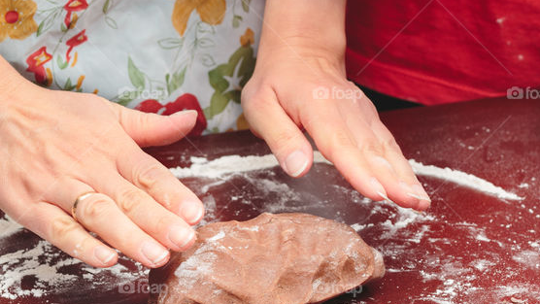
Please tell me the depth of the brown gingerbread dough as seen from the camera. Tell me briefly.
Depth: 77.8 cm.
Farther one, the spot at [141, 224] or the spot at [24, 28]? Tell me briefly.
The spot at [24, 28] lies farther out.
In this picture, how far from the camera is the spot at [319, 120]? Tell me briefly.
88.0 cm or so.
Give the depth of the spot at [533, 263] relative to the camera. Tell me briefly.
Close to 84.1 cm.
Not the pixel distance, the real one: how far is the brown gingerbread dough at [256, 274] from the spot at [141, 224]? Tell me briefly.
Straight line: 7.2 cm.
